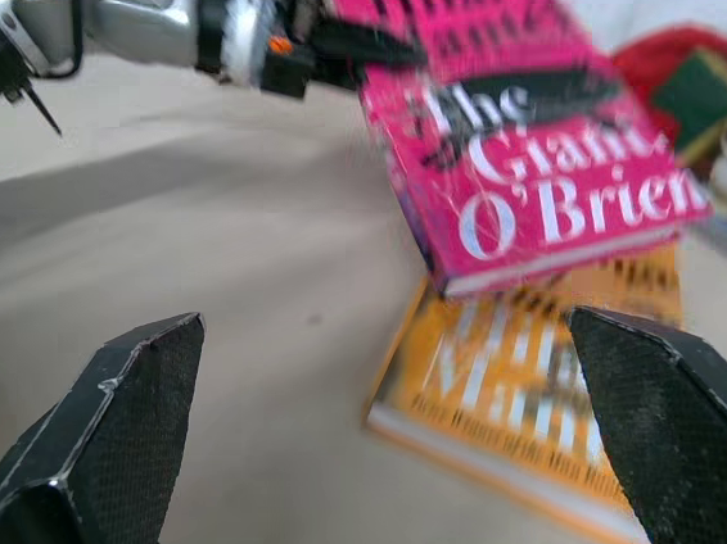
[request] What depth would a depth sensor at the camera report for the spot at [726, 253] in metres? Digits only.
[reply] 0.358
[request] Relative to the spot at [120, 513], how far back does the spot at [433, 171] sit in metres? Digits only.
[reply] 0.177
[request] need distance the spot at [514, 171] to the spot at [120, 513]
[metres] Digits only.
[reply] 0.221
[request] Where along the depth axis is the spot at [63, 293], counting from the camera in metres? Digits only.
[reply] 0.280
